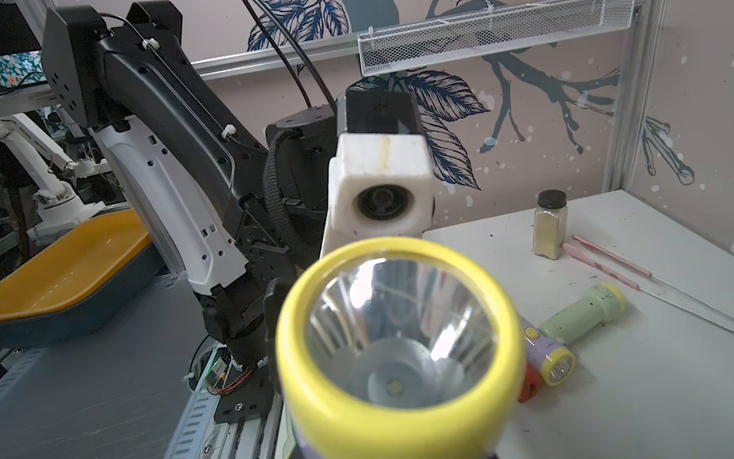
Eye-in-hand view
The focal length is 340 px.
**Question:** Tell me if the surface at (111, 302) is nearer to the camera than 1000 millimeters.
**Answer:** Yep

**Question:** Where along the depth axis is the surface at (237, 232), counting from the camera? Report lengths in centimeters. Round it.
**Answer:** From the lens, the surface at (237, 232) is about 29 centimeters away.

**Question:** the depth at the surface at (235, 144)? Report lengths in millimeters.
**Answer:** The surface at (235, 144) is at a depth of 281 millimeters.

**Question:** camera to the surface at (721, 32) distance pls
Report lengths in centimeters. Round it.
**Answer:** Relative to the camera, the surface at (721, 32) sits at a depth of 49 centimeters.

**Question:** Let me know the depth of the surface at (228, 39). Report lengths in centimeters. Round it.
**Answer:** The distance from the camera to the surface at (228, 39) is 62 centimeters.

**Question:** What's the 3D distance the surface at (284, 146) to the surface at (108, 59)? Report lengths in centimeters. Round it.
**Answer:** The surface at (284, 146) and the surface at (108, 59) are 18 centimeters apart.

